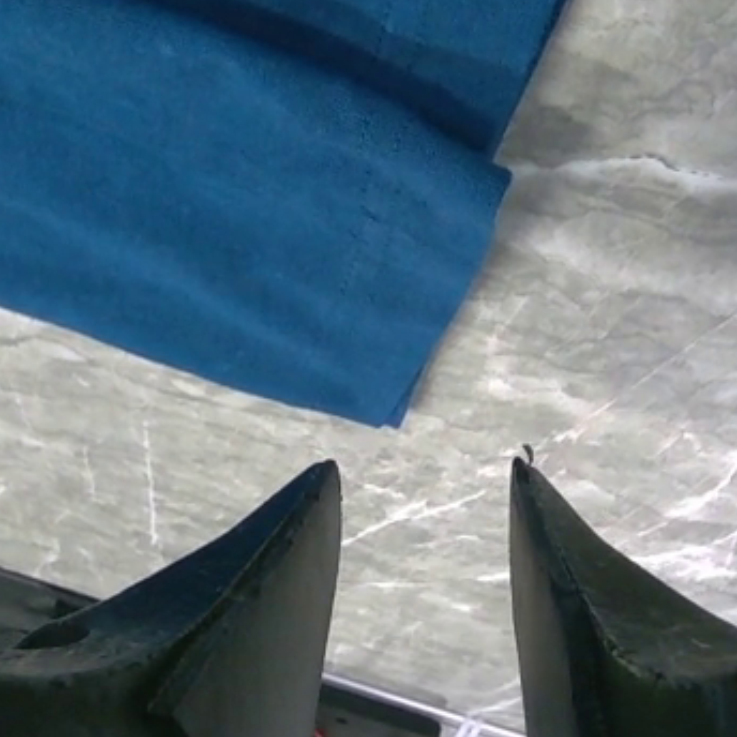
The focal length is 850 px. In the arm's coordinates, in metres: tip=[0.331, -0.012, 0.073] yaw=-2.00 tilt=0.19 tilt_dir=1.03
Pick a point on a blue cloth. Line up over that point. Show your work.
Blue cloth: pixel (181, 114)
Where the gripper would land: (475, 277)
Offset right in the image ≈ -0.062 m
Offset up in the image ≈ 0.032 m
Image right, in the arm's axes = (cos(yaw), sin(yaw)) = (cos(-2.00), sin(-2.00)) = (-0.416, -0.909)
Image up, in the arm's axes = (-sin(yaw), cos(yaw)) = (0.909, -0.416)
Move = offset right · image right + offset up · image up = -0.062 · (-0.416, -0.909) + 0.032 · (0.909, -0.416) = (0.055, 0.043) m
Target = tip + move = (0.331, -0.012) + (0.055, 0.043) = (0.386, 0.031) m
Distance to move = √(0.055² + 0.043²) = 0.070 m
Lined up before moving (within 0.02 m)? 0.070 ≥ 0.02, so no
